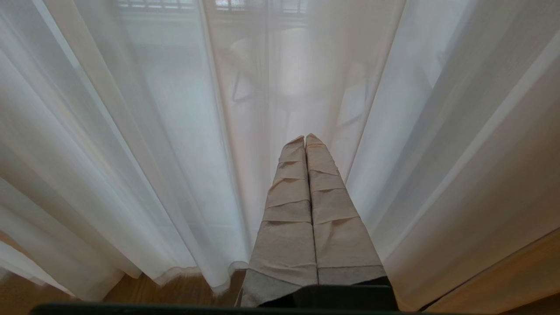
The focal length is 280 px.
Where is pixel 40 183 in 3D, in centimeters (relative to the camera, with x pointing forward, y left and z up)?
(66.7, 57.6, -5.9)

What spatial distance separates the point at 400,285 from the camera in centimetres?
95.6

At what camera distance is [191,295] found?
1.06 m

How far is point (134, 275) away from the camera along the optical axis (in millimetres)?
1101

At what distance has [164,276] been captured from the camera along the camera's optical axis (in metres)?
1.10

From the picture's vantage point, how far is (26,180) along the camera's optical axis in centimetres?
65.4

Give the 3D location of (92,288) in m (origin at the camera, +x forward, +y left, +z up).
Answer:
(1.006, 0.683, -0.472)

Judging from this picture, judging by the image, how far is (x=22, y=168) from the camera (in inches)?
24.68

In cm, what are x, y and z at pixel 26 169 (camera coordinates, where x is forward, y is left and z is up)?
(63.1, 57.8, -2.5)

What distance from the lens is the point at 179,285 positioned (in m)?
1.09

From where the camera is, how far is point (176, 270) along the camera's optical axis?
1107 millimetres

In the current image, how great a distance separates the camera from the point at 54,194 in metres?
0.70
